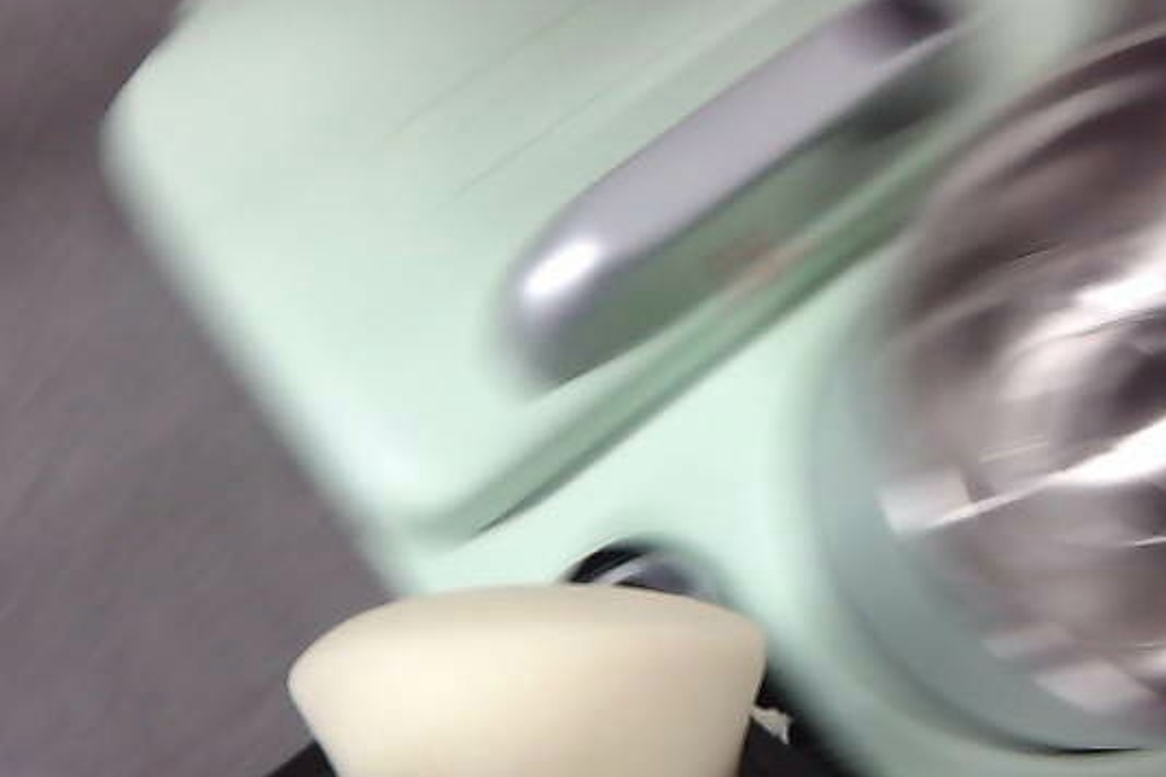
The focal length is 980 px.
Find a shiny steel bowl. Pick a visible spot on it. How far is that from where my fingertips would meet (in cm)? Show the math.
Where the fingertips would meet: at (549, 750), depth ≈ 12.3 cm
Shiny steel bowl: at (1051, 391), depth ≈ 21.1 cm
Forward = object depth - fingertip depth = 21.1 - 12.3 = 8.8 cm
Right of the fingertips ≈ 10.7 cm
Down from the fingertips ≈ -5.6 cm
Total distance = sqrt(forward^2 + right^2 + down^2) = sqrt(8.8^2 + 10.7^2 + (-5.6)^2) = 14.9 cm
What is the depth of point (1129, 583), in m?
0.201
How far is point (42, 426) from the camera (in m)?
0.354
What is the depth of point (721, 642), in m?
0.104
